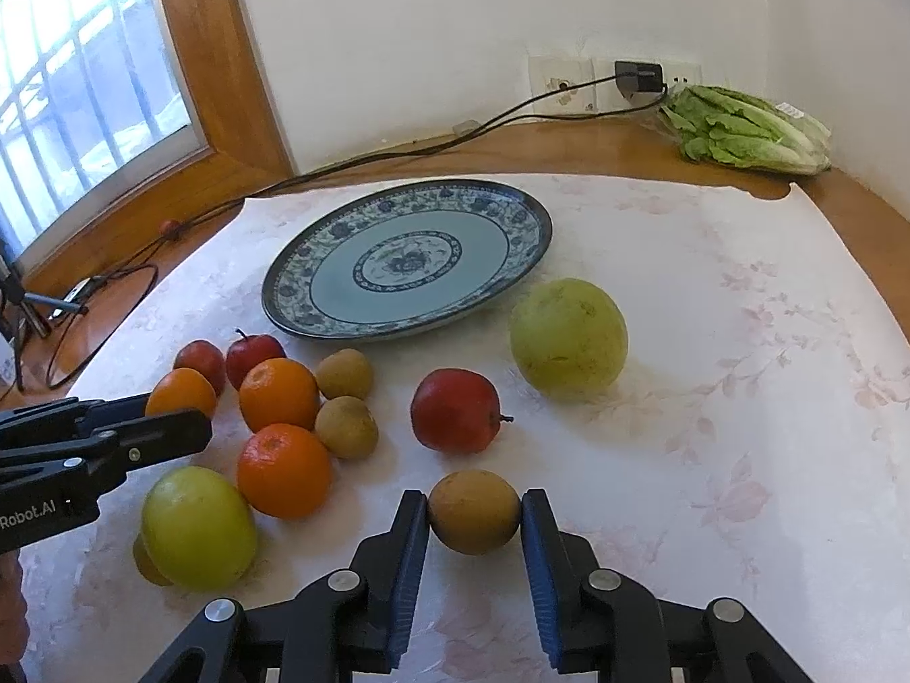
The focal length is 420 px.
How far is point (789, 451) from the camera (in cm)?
12.8
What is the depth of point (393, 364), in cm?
19.1
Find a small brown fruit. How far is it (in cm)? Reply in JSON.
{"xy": [472, 512], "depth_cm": 11.2}
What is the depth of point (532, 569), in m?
0.100
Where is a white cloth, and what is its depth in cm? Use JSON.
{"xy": [745, 416], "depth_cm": 14.2}
